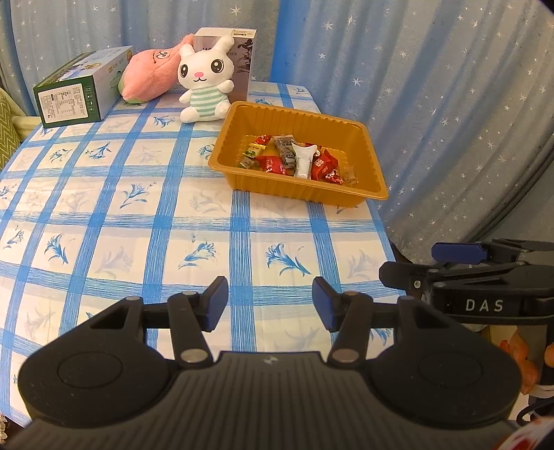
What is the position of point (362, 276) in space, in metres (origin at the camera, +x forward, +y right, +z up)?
(0.357, 0.134, -0.083)

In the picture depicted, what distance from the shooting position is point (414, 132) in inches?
31.33

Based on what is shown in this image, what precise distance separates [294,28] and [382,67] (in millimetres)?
289

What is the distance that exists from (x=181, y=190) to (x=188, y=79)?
25.2cm

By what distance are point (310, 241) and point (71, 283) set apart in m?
0.361

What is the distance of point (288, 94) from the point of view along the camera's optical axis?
0.688m

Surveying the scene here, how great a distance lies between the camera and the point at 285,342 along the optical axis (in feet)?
0.936

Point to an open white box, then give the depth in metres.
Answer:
[239, 52], 0.486 metres

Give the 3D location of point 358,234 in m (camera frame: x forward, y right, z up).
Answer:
(0.404, 0.143, -0.025)

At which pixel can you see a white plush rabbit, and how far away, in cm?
[204, 80], 46.1 cm

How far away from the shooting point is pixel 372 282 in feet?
1.150

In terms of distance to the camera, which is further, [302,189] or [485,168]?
[485,168]

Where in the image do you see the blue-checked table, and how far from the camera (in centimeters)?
(138, 215), 36.6 centimeters

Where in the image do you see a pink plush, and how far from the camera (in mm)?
(152, 78), 506 mm

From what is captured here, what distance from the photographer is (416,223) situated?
1.172 m

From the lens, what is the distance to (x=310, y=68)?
2.327 feet

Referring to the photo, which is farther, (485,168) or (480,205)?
(480,205)

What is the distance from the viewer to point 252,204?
41.1 cm

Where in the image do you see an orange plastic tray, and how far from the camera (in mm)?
(370, 155), 431 mm

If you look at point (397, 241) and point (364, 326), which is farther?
point (397, 241)

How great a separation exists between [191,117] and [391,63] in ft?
1.897

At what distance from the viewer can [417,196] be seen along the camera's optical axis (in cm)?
103.8
